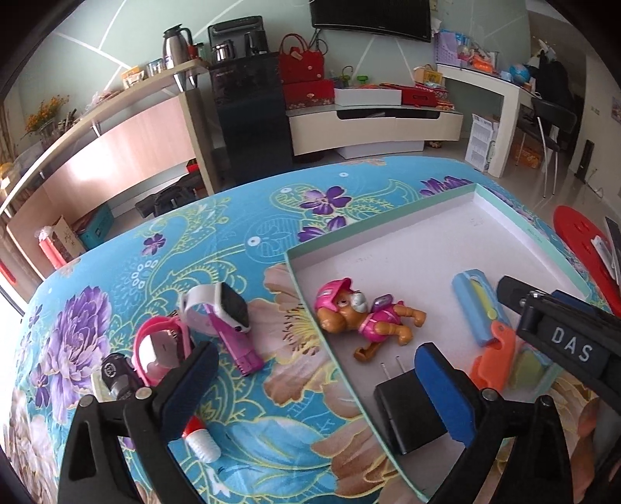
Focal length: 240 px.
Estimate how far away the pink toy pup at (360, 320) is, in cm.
17.4
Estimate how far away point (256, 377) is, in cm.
17.3
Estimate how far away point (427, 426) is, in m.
0.11
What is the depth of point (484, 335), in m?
0.15
